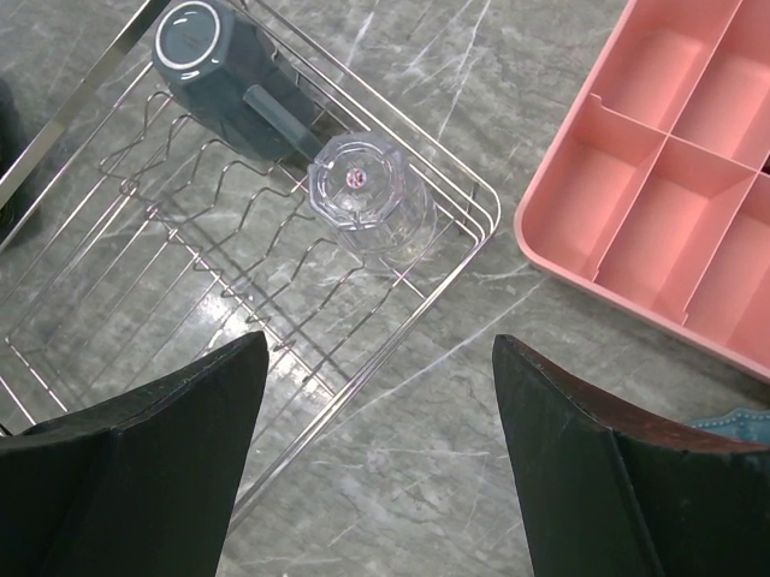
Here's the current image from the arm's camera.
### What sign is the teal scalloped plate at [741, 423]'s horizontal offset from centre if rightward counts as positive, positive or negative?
Positive

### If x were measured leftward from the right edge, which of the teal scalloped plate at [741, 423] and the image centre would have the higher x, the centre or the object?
The centre

